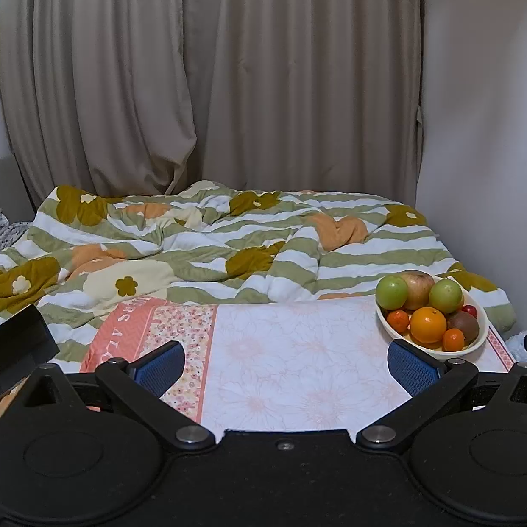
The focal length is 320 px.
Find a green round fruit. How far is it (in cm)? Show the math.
Location: (391, 290)
Opposite edges: (386, 309), (396, 277)
Apparent size = sqrt((396 - 386)**2 + (309 - 277)**2) = 34 px
True size ~ 5.1 cm
Depth = focal length * true size / apparent size = 320 * 5.1 / 34 = 48.0 cm
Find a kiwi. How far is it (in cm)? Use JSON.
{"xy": [464, 321], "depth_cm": 43.7}
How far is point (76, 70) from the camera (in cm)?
100.1
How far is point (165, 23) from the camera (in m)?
0.973
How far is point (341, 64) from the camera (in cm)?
123.7
